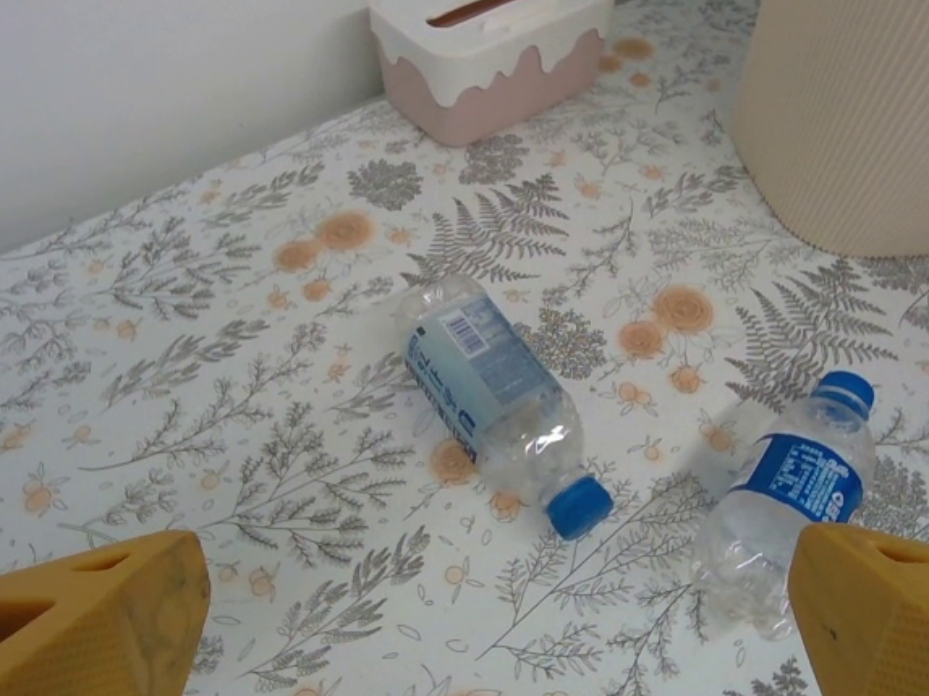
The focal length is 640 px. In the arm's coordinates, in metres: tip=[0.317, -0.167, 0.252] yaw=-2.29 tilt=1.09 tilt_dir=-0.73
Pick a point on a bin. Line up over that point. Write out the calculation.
Bin: at (881, 96)
Going straight down, the gripper lands: below the image
Gap right in the image ≈ 0.226 m
Gap up in the image ≈ 0.293 m
Image right, in the arm's axes = (cos(yaw), sin(yaw)) = (cos(-2.29), sin(-2.29)) = (-0.659, -0.752)
Image up, in the arm's axes = (-sin(yaw), cos(yaw)) = (0.752, -0.659)
Move = gap right * image right + gap up * image up = 0.226 * (-0.659, -0.752) + 0.293 * (0.752, -0.659) = (0.071, -0.363) m
Goal = tip + move = (0.317, -0.167) + (0.071, -0.363) = (0.388, -0.530) m
Length of the move = sqrt(0.071^2 + (-0.363)^2) = 0.370 m
Already lined up (within 0.02 m)? 0.370 >= 0.02, so no
